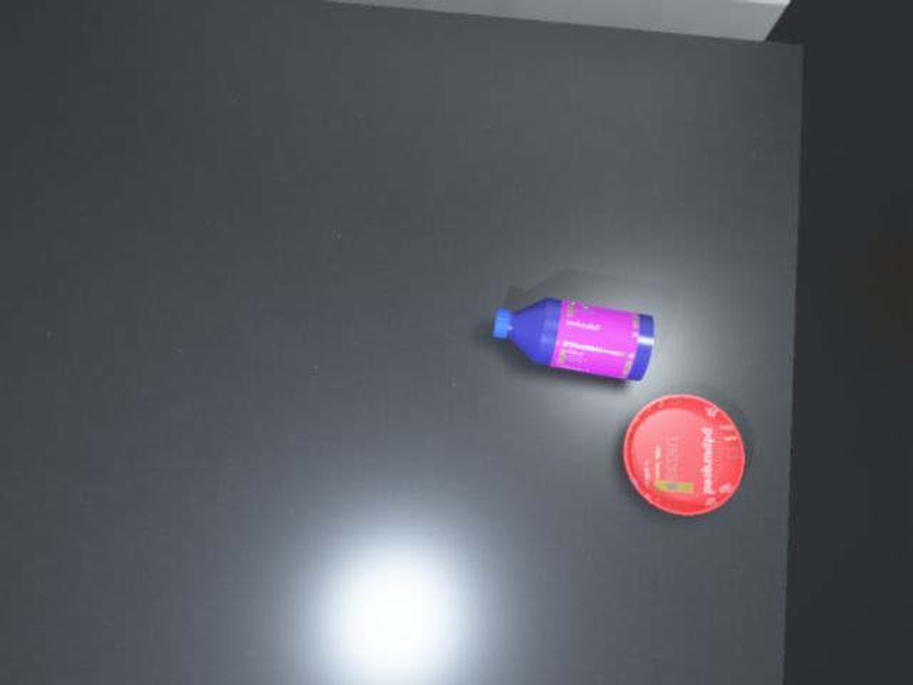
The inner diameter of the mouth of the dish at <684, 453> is 116mm.
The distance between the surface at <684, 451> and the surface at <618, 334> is 151mm.
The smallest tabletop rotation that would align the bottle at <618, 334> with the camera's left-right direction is 11 degrees.
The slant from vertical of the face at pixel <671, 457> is 90 degrees.
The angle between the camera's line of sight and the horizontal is 79 degrees.
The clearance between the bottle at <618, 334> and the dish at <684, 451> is 25mm.
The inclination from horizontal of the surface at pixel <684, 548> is 0 degrees.
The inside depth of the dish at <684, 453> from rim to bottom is 22mm.
